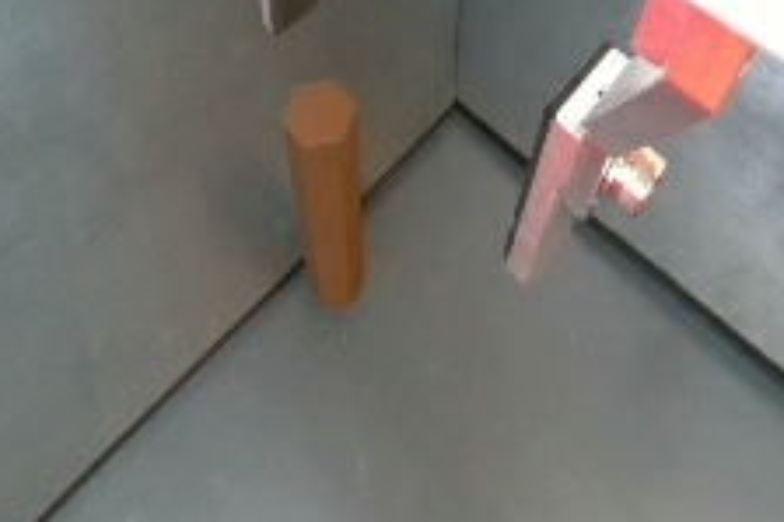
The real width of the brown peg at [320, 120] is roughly 30 millimetres.
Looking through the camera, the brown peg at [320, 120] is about 240 millimetres away.
